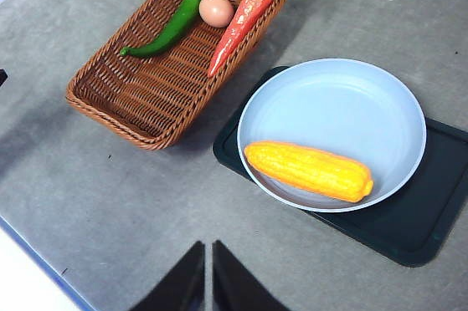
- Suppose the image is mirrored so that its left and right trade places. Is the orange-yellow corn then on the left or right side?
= left
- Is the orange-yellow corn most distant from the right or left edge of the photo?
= left
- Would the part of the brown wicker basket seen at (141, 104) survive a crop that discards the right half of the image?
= yes
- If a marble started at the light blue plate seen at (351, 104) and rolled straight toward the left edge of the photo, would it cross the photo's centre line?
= yes
